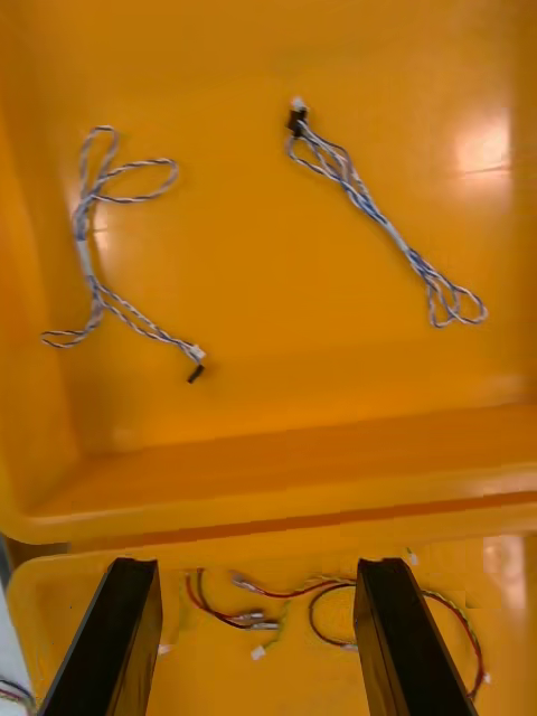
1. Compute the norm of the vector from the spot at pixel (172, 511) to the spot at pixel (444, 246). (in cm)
19.8 cm
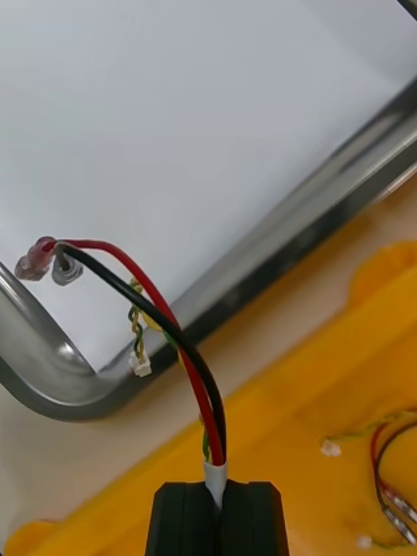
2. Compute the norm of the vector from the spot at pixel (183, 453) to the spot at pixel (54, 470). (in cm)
12.8 cm
